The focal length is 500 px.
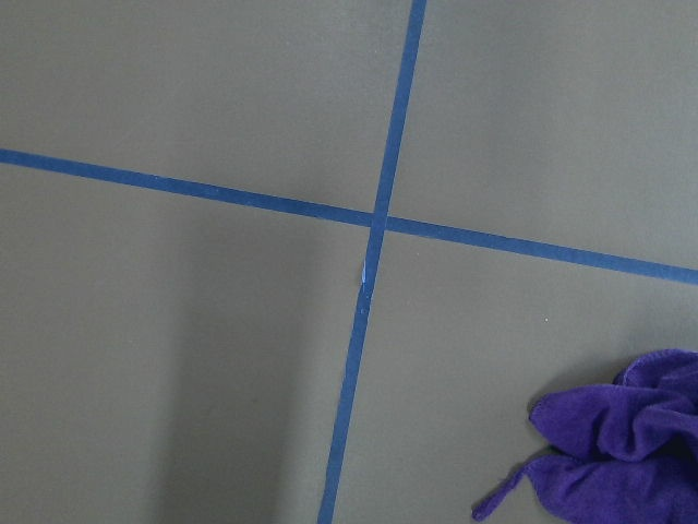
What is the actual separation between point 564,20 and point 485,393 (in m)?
0.27

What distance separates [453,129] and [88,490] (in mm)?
362

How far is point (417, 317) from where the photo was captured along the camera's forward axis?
0.35 m

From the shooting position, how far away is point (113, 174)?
0.36 meters

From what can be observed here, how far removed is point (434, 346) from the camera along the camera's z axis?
0.35m

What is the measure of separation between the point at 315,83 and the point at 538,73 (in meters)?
0.16

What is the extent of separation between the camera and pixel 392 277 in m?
0.35

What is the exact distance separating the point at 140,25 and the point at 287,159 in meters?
0.14

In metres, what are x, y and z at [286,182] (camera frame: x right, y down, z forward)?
(-0.045, -0.055, 0.358)

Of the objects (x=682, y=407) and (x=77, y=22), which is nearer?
(x=682, y=407)

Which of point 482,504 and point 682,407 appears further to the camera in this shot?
point 482,504

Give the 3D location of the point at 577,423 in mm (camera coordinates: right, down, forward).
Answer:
(150, 108, 333)

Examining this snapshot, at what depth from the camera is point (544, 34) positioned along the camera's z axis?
0.36 m

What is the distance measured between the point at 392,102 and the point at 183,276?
19.3cm

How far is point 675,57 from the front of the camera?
35.5cm

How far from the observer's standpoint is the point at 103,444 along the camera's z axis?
35.5 centimetres

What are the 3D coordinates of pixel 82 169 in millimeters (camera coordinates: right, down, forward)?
(-192, -65, 360)

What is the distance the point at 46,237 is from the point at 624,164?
413 mm

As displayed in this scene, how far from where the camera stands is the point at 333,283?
1.165 feet

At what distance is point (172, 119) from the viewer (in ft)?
1.18
